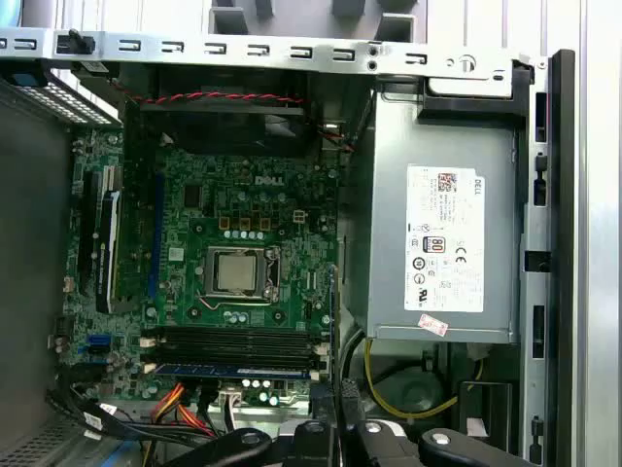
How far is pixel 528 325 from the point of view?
0.20 meters

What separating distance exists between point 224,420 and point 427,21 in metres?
0.40

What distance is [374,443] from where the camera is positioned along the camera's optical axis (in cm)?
9.8

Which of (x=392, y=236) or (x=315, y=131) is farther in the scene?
(x=315, y=131)

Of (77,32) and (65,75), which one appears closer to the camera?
(77,32)

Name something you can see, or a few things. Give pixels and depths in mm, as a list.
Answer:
- power supply [443,249]: 207 mm
- processor socket [239,270]: 340 mm
- seated blue stick [233,369]: 329 mm

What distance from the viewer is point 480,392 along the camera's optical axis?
0.21 m

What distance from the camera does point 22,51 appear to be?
19.4cm

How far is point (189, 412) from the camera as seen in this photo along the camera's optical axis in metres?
0.30

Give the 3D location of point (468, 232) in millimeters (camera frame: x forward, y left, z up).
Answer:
(207, -86, 3)

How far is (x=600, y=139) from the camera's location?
37.0 centimetres

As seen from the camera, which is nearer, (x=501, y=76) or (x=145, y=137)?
(x=501, y=76)

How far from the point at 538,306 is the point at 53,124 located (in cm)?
38.6

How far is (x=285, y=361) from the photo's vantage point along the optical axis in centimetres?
33.5

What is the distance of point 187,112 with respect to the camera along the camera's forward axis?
0.21 meters

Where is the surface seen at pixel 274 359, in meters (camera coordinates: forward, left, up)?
(0.337, 0.030, -0.106)

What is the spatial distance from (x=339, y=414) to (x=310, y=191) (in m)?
0.24

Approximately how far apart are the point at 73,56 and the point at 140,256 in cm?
16.0
